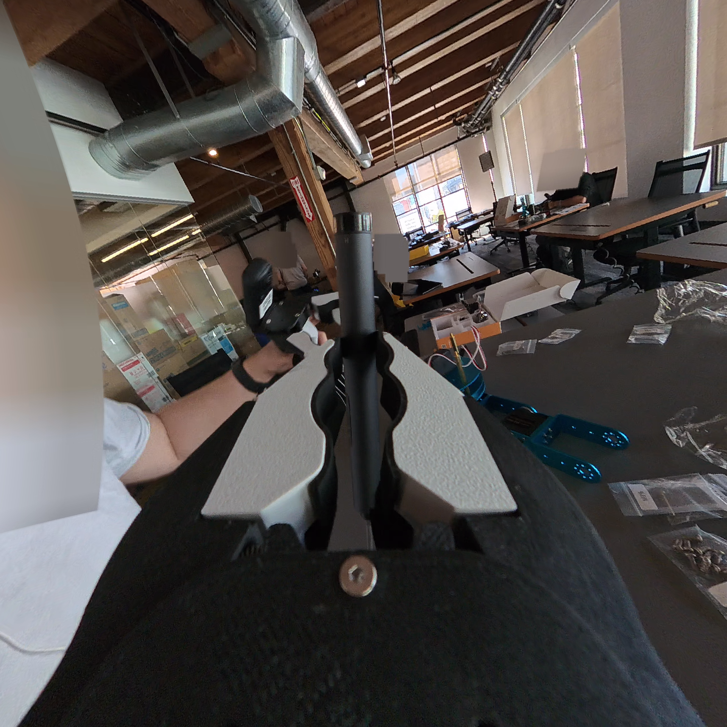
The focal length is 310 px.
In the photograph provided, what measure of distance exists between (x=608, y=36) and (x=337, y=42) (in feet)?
12.189

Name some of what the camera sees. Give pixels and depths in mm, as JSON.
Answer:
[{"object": "dark tool handle", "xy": [356, 314], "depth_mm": 133}]

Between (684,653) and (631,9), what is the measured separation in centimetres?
626.9

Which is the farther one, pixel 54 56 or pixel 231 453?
pixel 54 56

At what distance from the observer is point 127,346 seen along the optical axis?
2440 mm

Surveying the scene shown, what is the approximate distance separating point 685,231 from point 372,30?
3.645m

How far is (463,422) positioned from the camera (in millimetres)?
85

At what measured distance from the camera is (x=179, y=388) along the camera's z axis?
230.3 centimetres

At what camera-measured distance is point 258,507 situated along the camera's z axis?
64mm

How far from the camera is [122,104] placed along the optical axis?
115.14 inches

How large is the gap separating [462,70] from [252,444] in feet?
23.132

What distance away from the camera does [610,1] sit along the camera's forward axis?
3.816 m

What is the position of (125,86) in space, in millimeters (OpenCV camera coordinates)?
(-2223, -2588, 2853)

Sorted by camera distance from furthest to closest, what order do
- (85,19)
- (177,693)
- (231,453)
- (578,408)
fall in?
(85,19) > (578,408) > (231,453) > (177,693)

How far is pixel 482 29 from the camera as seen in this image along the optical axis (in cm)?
408.9

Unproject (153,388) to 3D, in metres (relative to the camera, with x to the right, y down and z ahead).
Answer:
(-1.745, 0.209, 2.530)

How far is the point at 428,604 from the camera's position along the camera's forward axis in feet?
0.154

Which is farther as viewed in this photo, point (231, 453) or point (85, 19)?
point (85, 19)
